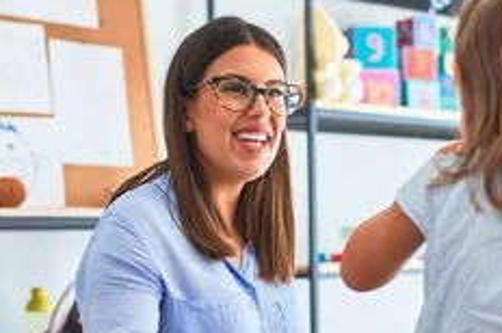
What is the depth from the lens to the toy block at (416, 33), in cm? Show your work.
Opposite edges: (395, 31), (438, 31)
Real size across the line of sight ≈ 12.2 cm
Size in the image = 438 - 395 = 43 px
Focal length ≈ 1320 px
Depth = focal length * real size / size in the image = 1320 * 12.2 / 43 = 374.5 cm
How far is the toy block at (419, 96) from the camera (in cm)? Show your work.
Opposite edges: (402, 94), (440, 94)
Real size across the line of sight ≈ 10.8 cm
Size in the image = 440 - 402 = 38 px
Depth = focal length * real size / size in the image = 1320 * 10.8 / 38 = 375.2 cm
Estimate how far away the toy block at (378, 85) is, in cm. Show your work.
Opposite edges: (360, 81), (401, 81)
Real size across the line of sight ≈ 11.2 cm
Size in the image = 401 - 360 = 41 px
Depth = focal length * real size / size in the image = 1320 * 11.2 / 41 = 360.6 cm
